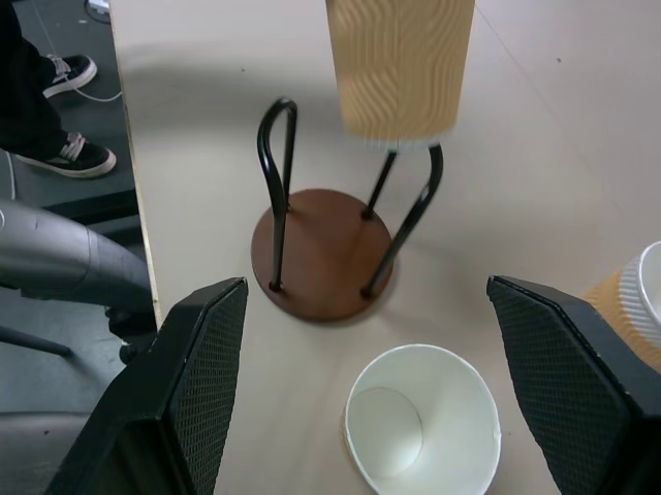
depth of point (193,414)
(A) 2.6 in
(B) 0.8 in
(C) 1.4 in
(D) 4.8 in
(A) 2.6 in
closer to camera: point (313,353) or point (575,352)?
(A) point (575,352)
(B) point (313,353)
(A) point (575,352)
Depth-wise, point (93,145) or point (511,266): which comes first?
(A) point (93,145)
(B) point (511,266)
(B) point (511,266)
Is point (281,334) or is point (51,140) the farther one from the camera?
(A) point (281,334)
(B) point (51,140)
(B) point (51,140)
